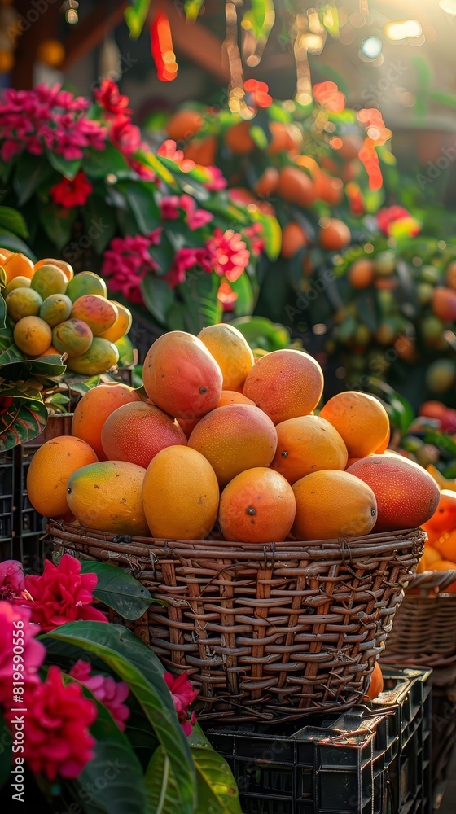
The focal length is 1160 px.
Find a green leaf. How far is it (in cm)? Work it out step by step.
Pixel: (118, 589)
Endpoints: (83, 561), (144, 611)
Apparent size = √((144 - 83)² + (611 - 561)²) = 79 px
Actual size ≈ 8.1 cm
Distance from the camera = focal length · actual size / apparent size = 1160 · 8.1 / 79 = 118.9 cm
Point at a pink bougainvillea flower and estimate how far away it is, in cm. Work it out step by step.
Pixel: (58, 728)
Endpoints: (54, 664), (61, 776)
Apparent size = √((61 - 54)² + (776 - 664)²) = 112 px
Actual size ≈ 9.4 cm
Distance from the camera = focal length · actual size / apparent size = 1160 · 9.4 / 112 = 97.4 cm
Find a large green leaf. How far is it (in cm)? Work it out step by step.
Pixel: (141, 687)
Endpoints: (92, 622), (191, 812)
Apparent size = √((191 - 92)² + (812 - 622)²) = 214 px
Actual size ≈ 19.5 cm
Distance from the camera = focal length · actual size / apparent size = 1160 · 19.5 / 214 = 105.7 cm
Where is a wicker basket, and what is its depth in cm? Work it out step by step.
Pixel: (263, 613)
Endpoints: (54, 548), (390, 629)
Apparent size = √((390 - 54)² + (629 - 548)²) = 346 px
Actual size ≈ 36.1 cm
Distance from the camera = focal length · actual size / apparent size = 1160 · 36.1 / 346 = 121.0 cm
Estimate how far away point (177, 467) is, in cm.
119.7
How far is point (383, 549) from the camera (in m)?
1.226
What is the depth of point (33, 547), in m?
1.467
